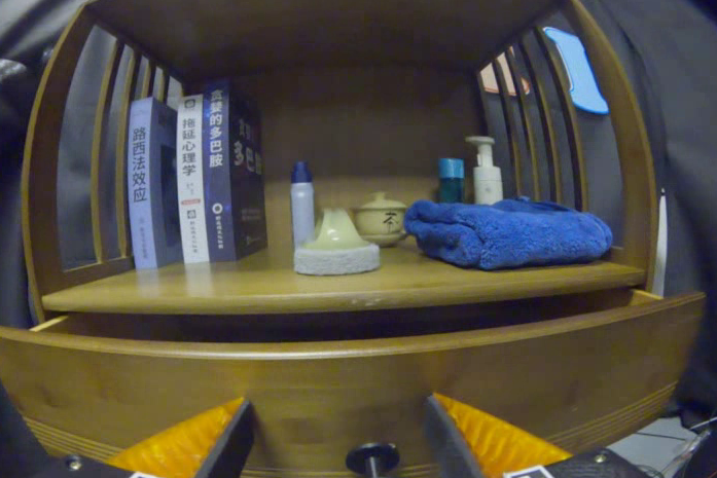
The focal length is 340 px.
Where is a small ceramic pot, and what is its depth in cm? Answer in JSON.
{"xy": [379, 217], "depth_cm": 43.1}
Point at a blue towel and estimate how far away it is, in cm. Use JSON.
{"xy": [516, 232], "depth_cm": 24.2}
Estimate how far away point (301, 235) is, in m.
0.44
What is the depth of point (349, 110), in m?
0.51
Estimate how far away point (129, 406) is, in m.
0.15
